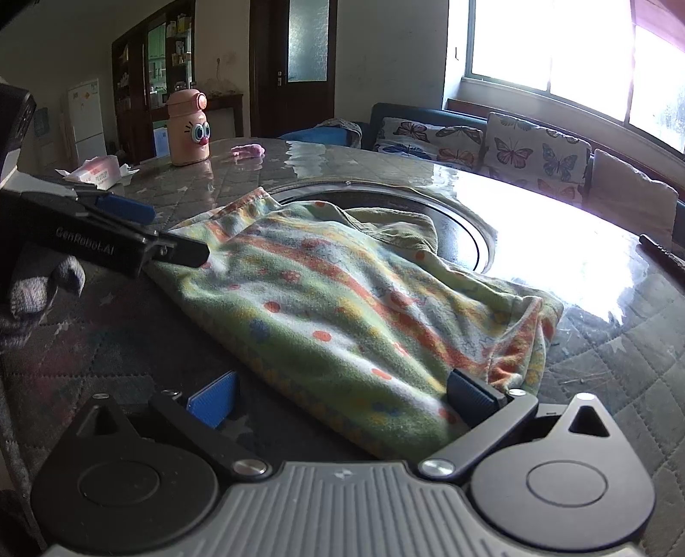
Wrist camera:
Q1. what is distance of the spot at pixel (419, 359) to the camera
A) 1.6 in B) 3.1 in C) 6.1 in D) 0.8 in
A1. C

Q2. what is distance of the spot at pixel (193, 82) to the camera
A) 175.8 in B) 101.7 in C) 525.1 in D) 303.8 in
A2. B

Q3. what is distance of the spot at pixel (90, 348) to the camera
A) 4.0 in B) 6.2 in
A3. B

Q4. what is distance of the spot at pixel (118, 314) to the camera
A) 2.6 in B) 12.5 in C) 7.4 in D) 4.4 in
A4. C

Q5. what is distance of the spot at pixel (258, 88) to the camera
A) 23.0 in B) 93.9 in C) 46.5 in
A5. B

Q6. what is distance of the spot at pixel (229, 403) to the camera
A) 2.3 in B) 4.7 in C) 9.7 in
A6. B

